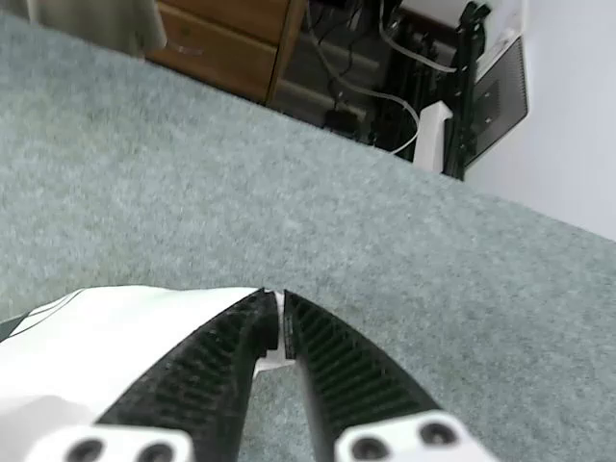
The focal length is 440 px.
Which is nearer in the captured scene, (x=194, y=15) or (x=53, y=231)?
(x=53, y=231)

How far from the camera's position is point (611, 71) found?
63.6 cm

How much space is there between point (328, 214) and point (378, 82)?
0.981 m

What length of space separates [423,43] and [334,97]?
0.273 metres

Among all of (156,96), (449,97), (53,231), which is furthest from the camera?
(449,97)

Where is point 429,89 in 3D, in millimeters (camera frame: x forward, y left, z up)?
(1145, -332, 354)

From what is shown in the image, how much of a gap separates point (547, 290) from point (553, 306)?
0.015 meters

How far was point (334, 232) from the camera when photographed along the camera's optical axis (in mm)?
370

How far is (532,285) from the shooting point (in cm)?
38.9

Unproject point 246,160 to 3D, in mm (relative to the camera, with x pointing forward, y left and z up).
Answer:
(381, 48, 57)

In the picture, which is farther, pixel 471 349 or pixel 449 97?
pixel 449 97

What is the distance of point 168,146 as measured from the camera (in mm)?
372

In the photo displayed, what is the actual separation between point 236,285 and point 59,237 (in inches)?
5.32

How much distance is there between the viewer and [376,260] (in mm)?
367

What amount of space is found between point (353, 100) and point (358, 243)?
3.024ft

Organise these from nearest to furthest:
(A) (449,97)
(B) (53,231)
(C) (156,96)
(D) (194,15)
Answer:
(B) (53,231), (C) (156,96), (D) (194,15), (A) (449,97)

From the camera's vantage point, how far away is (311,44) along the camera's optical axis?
125.4cm

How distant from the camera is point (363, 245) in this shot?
0.370 metres

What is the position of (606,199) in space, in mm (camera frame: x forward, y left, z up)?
(606, -421, 36)

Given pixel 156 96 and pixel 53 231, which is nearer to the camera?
pixel 53 231

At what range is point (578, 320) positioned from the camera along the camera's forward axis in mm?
383

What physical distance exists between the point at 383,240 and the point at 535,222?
15.8cm

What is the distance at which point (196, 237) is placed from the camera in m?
0.345
